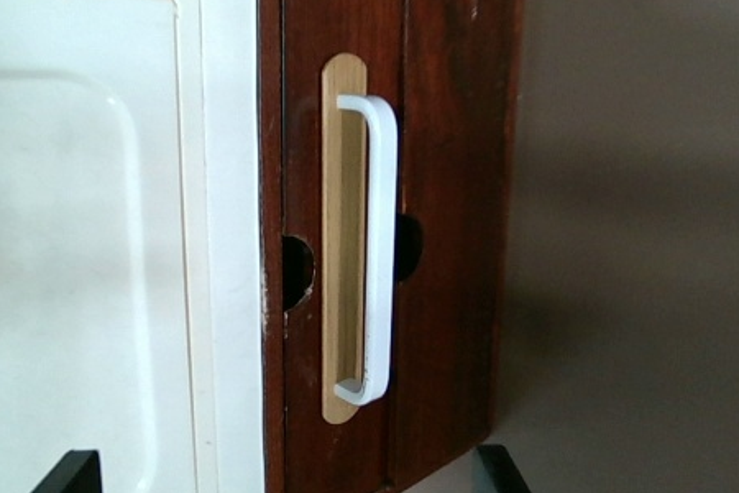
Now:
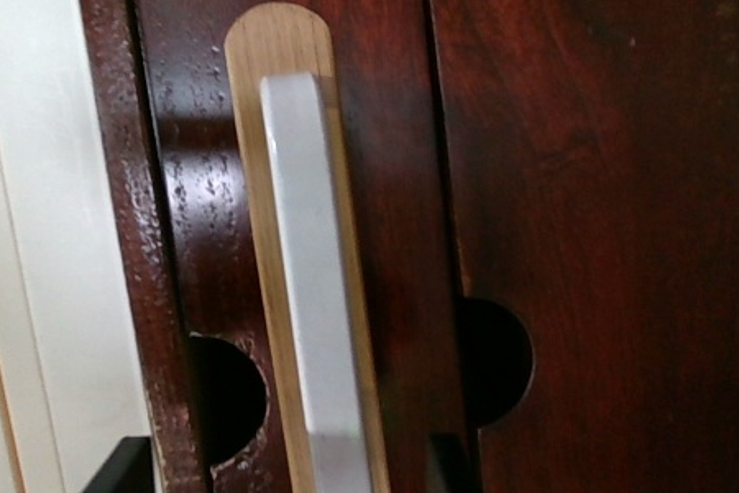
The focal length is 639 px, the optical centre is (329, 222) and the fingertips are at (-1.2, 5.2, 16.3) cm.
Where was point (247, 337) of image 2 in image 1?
[310, 238]
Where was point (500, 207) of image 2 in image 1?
[419, 169]
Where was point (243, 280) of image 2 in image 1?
[313, 204]
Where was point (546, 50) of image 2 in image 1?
[442, 93]
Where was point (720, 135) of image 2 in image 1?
[492, 140]
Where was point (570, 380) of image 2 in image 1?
[434, 258]
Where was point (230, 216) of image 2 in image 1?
[312, 166]
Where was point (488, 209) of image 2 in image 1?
[415, 169]
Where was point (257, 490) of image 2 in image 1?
[304, 323]
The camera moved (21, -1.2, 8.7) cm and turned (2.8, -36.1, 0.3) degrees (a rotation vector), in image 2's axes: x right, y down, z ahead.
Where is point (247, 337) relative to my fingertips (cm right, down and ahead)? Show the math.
Same point in image 1: (310, 238)
Lens distortion: small
Corrected for the turn = (310, 238) rotated by (-2.8, 36.1, -0.3) degrees = (767, 276)
Shift in x = 767 - 247 = 520 px
Pixels from centre = 767 - 329 = 438 px
Depth = (focal length * move right - pixels from centre * move ahead) / shift = (639 * 21 - 438 * 8.7) / 520 = (13419 - 3810.6) / 520 = 9608.4 / 520 = 18.5 cm
Right of the camera = (x - centre x) * depth / focal length = (247 - 329) * 18.5 / 639 = -2.4 cm
Down from the camera = (y - centre y) * depth / focal length = (337 - 222) * 18.5 / 639 = 3.3 cm
From the fingertips = (right, down, depth) - fingertips = (-2.4, 3.3, 18.5) - (-1.2, 5.2, 16.3) = (-1.2, -1.9, 2.2) cm
Between the fingers? no
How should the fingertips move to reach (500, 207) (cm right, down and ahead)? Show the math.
Same point in image 1: (419, 169)
Lens distortion: small
Corrected for the turn = (419, 169) rotated by (-2.8, 36.1, -0.3) degrees = (947, 186)
Shift in x = 947 - 500 = 447 px
Pixels from centre = 947 - 329 = 618 px
Depth = (focal length * move right - pixels from centre * move ahead) / shift = (639 * 21 - 618 * 8.7) / 447 = (13419 - 5376.6) / 447 = 8042.4 / 447 = 18.0 cm
Right of the camera = (x - centre x) * depth / focal length = (500 - 329) * 18.0 / 639 = 4.8 cm
Down from the camera = (y - centre y) * depth / focal length = (207 - 222) * 18.0 / 639 = -0.4 cm
From the fingertips = (right, down, depth) - fingertips = (4.8, -0.4, 18.0) - (-1.2, 5.2, 16.3) = (6.0, -5.6, 1.7) cm
Between the fingers? no
